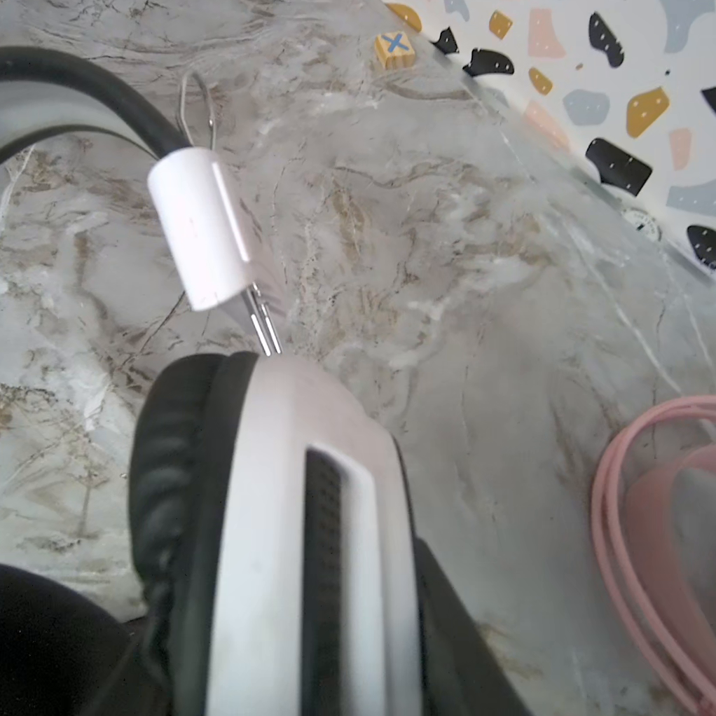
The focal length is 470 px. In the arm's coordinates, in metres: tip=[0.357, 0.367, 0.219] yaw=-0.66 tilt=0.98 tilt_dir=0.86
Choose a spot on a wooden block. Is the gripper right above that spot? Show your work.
Wooden block: pixel (395, 49)
Spot straight below the gripper: (302, 564)
Gap right in the picture ~ 0.101 m
Gap up in the picture ~ 0.404 m
Picture right, in the arm's axes = (cos(yaw), sin(yaw)) = (cos(-0.66), sin(-0.66)) = (0.790, -0.613)
Picture up, in the arm's axes = (-sin(yaw), cos(yaw)) = (0.613, 0.790)
Move = gap right * picture right + gap up * picture up = 0.101 * (0.790, -0.613) + 0.404 * (0.613, 0.790) = (0.327, 0.257) m
Goal = tip + move = (0.357, 0.367) + (0.327, 0.257) = (0.684, 0.624) m
Length of the move = sqrt(0.327**2 + 0.257**2) = 0.416 m
Lined up (within 0.02 m)? 0.416 >= 0.02, so no
